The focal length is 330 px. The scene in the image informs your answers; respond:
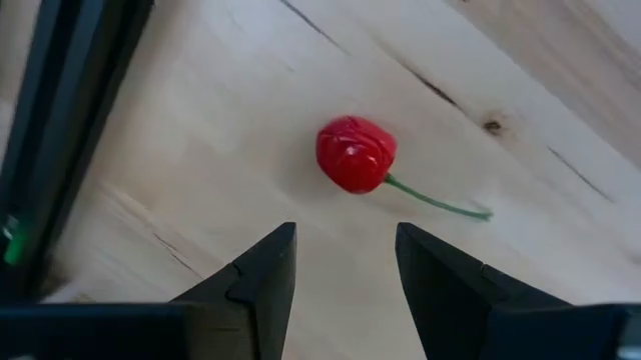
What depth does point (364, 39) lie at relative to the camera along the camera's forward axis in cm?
10.1

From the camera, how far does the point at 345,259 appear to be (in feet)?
0.44

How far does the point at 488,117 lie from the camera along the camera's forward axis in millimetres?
102

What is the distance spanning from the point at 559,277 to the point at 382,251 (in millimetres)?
65

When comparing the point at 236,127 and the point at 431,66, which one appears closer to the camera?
the point at 431,66

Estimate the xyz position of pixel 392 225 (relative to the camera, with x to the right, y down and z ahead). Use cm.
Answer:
(2.6, 1.6, 12.4)

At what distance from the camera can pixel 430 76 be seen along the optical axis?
0.332 ft

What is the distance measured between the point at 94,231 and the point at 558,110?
0.20 meters

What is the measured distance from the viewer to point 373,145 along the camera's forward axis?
0.10m

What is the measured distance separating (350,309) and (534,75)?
0.11 m

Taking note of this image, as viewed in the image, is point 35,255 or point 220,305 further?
point 35,255

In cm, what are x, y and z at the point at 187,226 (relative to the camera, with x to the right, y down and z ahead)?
(-6.1, 2.0, 14.5)

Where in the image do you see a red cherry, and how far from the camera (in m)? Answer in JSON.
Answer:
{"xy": [357, 153], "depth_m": 0.098}

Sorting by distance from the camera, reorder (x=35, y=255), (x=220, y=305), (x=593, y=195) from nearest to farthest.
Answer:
(x=220, y=305)
(x=593, y=195)
(x=35, y=255)

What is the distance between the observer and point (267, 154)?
0.404 feet

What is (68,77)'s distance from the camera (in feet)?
0.35

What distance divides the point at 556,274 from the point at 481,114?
6.8 cm

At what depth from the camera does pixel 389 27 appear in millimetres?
98
